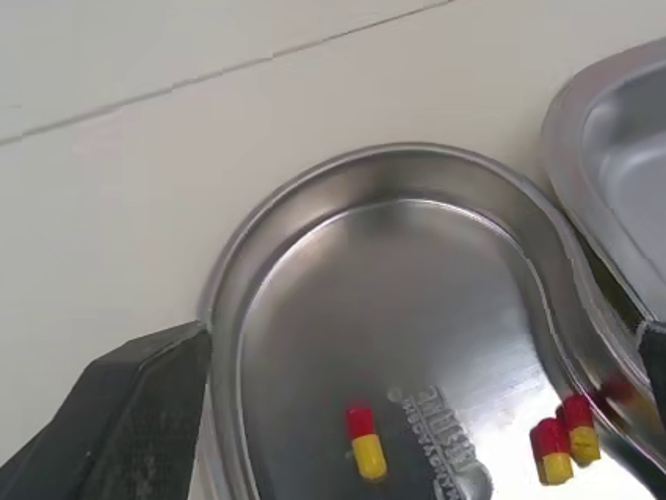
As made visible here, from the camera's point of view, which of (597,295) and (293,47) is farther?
(293,47)

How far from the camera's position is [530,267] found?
18.1 cm

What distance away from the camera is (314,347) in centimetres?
18.7

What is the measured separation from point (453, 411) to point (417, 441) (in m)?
0.01

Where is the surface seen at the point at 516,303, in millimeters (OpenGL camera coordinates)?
(56, -16, -181)

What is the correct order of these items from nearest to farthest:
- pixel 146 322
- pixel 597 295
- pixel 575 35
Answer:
pixel 597 295, pixel 146 322, pixel 575 35

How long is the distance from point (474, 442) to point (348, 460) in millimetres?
35

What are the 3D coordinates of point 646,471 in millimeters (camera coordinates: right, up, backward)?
(80, -57, -148)

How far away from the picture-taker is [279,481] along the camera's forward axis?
0.16m

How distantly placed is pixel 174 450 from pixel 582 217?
0.14m

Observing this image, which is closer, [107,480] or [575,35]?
[107,480]

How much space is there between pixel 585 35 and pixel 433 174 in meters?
0.11

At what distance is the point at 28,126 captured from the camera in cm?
25.9

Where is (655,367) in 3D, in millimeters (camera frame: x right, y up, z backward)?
(52, -19, -93)

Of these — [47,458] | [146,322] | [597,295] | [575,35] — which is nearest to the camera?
[47,458]

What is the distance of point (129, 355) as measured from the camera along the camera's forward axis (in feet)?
0.27

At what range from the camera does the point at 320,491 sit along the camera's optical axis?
15.9 centimetres

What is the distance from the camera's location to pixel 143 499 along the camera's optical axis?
0.07 metres

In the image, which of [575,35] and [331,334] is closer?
[331,334]

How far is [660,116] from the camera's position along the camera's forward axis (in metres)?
0.22

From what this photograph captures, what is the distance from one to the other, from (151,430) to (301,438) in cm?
10.2

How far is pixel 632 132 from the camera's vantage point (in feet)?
0.72

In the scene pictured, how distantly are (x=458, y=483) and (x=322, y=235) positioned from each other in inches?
3.46
